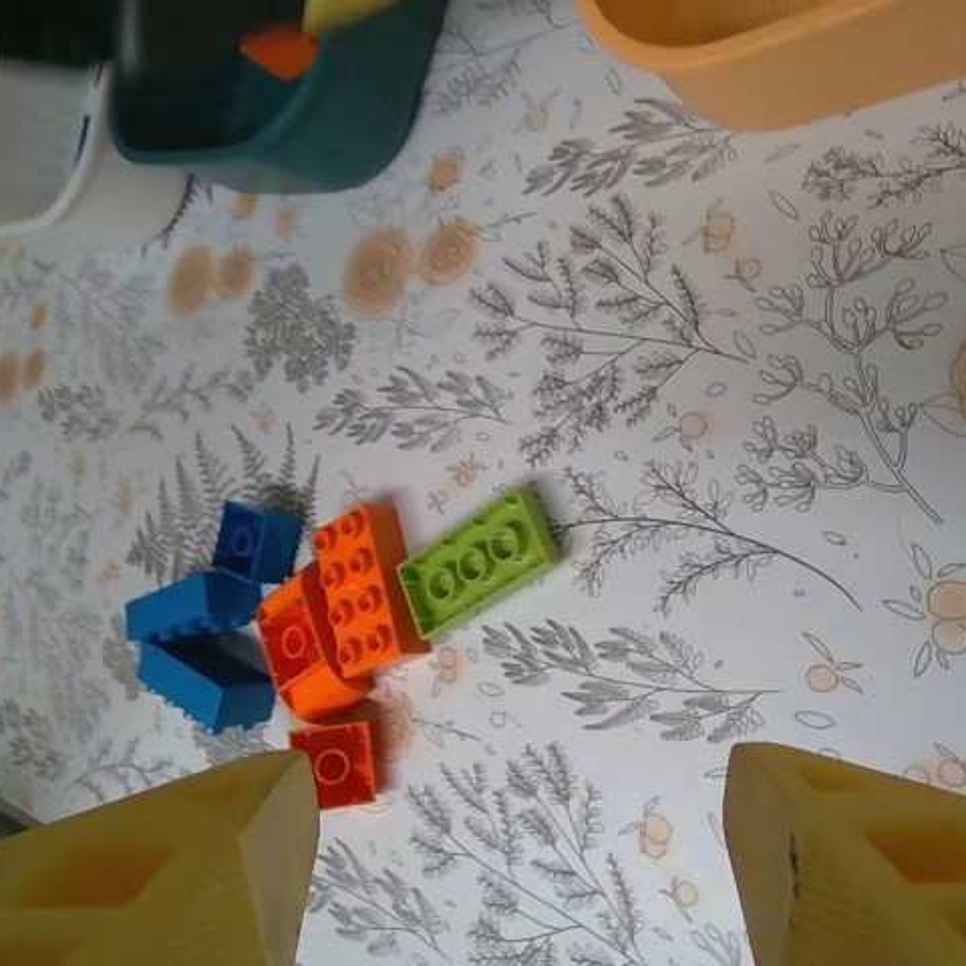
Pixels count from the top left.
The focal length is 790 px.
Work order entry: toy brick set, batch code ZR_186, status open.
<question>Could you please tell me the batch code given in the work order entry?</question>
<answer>The batch code is ZR_186.</answer>
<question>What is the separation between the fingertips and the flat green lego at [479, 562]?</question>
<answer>~20.6 centimetres</answer>
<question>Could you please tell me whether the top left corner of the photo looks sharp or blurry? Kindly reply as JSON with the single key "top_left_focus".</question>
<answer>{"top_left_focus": "blurry"}</answer>
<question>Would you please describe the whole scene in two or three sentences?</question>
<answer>Several toy building bricks in blue, orange, red and green lie on a white surface printed with grey plants and orange flowers and fruit. Containers, including a teal one and a light orange one, stand along the top of the view. Two yellowish gripper fingers reach in from the bottom corners.</answer>
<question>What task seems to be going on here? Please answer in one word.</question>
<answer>Sorting</answer>
